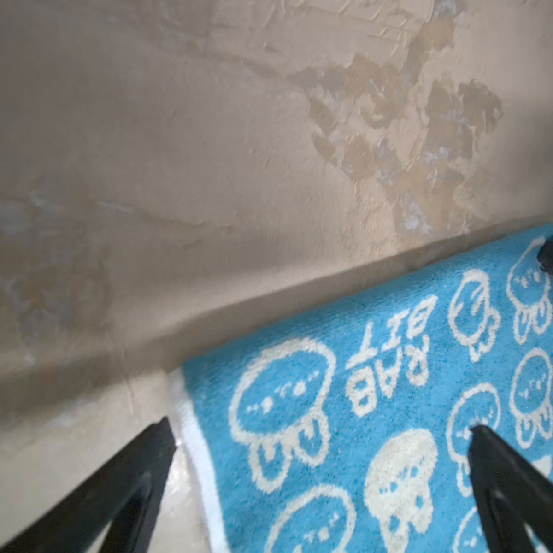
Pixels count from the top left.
<question>teleop check: sideways distance from claw to the blue-and-white towel at [328, 413]?</question>
<answer>right: 0.6 centimeters</answer>
<question>how much further forward from the jaw tips to the blue-and-white towel at [328, 413]</question>
<answer>~3.9 centimeters</answer>
